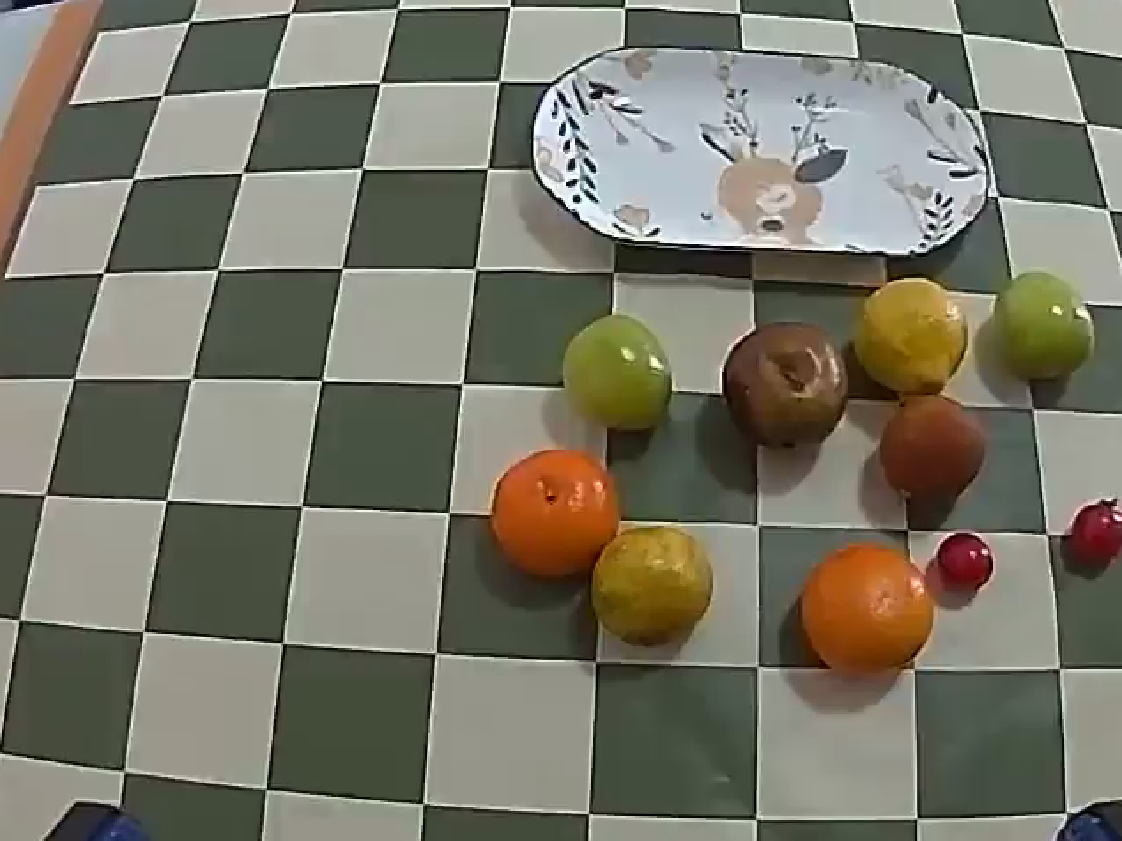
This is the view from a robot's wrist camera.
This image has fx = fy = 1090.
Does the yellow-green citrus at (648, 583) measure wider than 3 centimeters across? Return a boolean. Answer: True
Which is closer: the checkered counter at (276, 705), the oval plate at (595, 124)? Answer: checkered counter
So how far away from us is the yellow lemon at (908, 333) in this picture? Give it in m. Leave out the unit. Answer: 0.540
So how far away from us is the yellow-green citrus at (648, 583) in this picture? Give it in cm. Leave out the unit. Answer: 49.4
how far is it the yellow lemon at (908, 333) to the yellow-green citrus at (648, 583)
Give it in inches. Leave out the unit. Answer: 7.5
